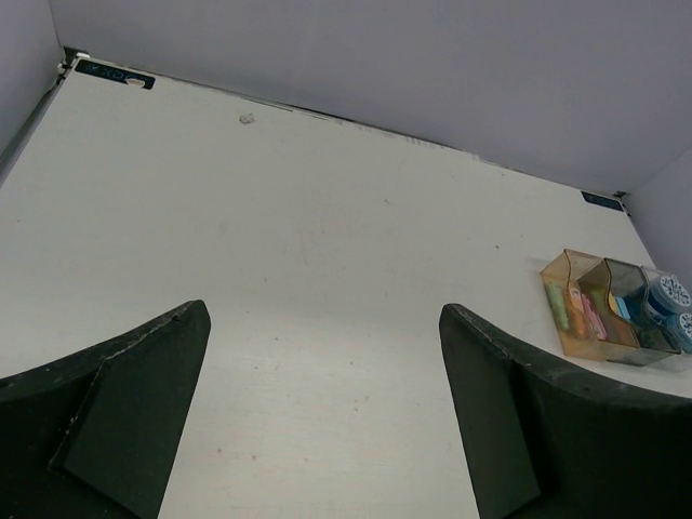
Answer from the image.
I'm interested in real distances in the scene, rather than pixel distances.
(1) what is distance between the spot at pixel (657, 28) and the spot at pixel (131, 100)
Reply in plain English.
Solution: About 0.843 m.
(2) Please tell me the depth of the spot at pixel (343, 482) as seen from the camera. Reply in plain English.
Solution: I'd estimate 0.437 m.
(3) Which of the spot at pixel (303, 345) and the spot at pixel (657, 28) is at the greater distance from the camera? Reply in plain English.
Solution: The spot at pixel (657, 28) is further.
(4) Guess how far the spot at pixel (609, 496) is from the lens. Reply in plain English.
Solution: Estimated at 0.060 m.
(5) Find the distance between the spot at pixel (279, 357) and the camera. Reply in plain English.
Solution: Roughly 0.491 m from the viewpoint.
